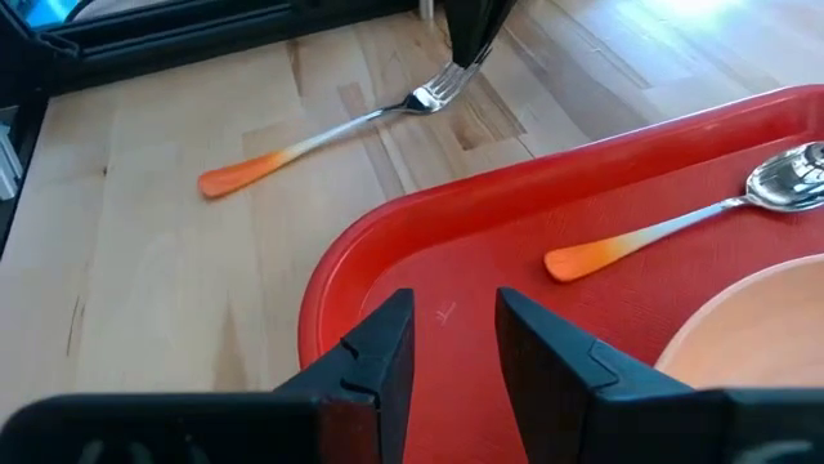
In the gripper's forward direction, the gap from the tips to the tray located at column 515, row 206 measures twelve centimetres.
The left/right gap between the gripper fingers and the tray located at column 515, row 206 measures four centimetres to the right.
